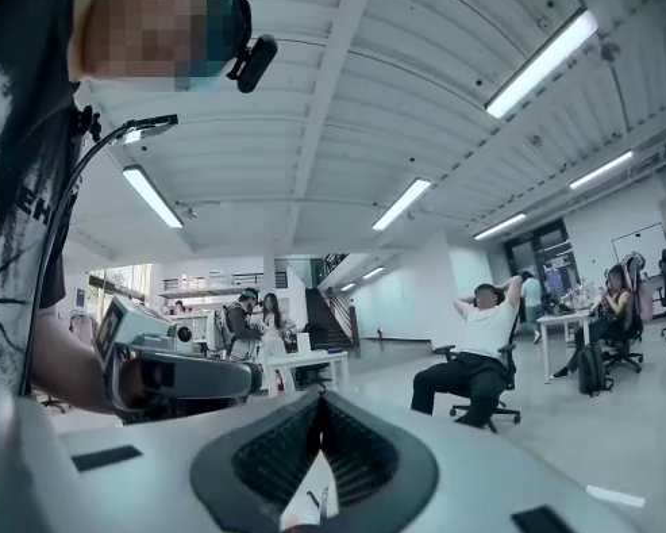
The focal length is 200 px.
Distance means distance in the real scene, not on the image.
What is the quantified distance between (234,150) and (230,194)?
77.7cm

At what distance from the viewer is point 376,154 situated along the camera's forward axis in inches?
91.39

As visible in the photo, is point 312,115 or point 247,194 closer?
point 312,115

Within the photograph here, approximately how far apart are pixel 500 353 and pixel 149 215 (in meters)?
4.548

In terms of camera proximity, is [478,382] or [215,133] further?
[215,133]

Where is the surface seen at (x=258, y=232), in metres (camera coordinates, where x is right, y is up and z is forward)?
(-1.402, 0.675, 3.741)

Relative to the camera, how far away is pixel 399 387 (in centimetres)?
263.6

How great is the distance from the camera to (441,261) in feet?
14.614

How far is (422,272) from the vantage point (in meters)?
5.043

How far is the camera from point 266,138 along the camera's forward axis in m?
1.903

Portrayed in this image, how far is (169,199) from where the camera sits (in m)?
2.328

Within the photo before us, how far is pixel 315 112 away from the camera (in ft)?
5.266

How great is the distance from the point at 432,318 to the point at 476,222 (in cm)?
250.5

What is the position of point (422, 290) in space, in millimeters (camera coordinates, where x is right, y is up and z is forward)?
(2312, -575, 5016)

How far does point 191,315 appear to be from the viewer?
3.034m

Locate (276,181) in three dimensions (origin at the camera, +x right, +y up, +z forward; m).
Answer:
(-0.733, 1.122, 2.565)

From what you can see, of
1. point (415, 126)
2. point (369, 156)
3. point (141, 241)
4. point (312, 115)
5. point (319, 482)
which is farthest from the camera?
point (141, 241)

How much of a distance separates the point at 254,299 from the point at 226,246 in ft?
7.604

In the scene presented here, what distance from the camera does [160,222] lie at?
2.721 m

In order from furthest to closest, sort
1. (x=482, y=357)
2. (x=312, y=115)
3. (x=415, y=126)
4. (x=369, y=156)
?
(x=369, y=156) → (x=415, y=126) → (x=312, y=115) → (x=482, y=357)

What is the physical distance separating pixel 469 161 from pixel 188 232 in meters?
4.546

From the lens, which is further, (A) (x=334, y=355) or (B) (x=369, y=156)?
(B) (x=369, y=156)

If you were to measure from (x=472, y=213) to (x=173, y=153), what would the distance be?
16.477 ft
